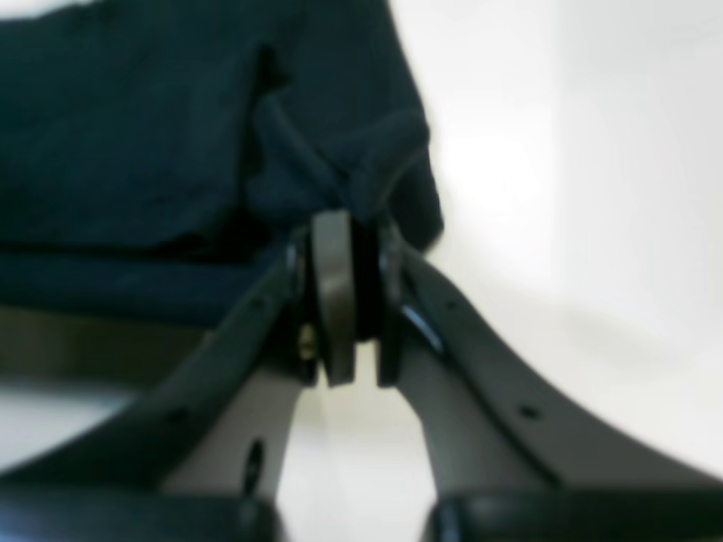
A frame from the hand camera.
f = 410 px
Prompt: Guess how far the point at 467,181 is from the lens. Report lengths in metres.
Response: about 0.223 m

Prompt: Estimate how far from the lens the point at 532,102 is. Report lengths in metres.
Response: about 0.224 m

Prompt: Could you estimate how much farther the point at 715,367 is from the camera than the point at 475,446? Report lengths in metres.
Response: about 0.128 m

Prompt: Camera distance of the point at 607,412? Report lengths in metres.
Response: about 0.196 m

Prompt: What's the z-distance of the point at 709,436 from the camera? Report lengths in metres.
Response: about 0.188 m

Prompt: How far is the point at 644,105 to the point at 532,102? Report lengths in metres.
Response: about 0.055 m

